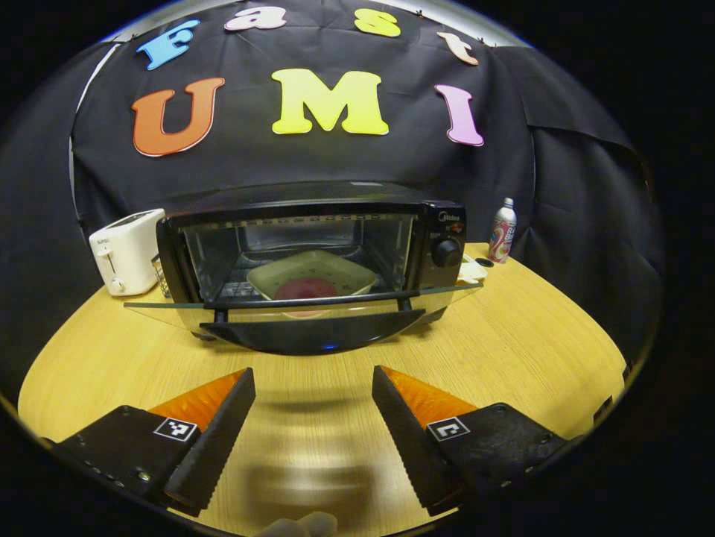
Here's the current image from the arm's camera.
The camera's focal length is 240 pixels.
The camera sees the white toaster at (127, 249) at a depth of 0.284 metres.
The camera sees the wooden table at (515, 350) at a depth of 0.267 metres.
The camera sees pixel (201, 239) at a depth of 0.233 metres.
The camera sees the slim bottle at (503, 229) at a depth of 0.506 metres.
